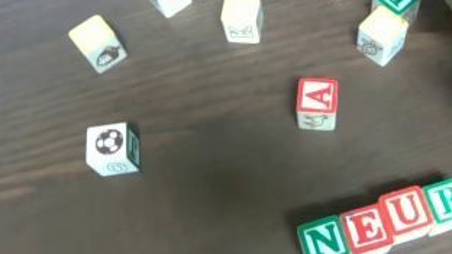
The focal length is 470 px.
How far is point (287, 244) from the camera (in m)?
0.346
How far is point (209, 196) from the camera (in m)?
0.363
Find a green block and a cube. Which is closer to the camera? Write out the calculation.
Green block: at (320, 237), depth ≈ 31.8 cm
Cube: at (112, 142), depth ≈ 35.0 cm
Comparison: 31.8 < 35.0
Closer to the camera: green block
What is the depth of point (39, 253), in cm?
35.1
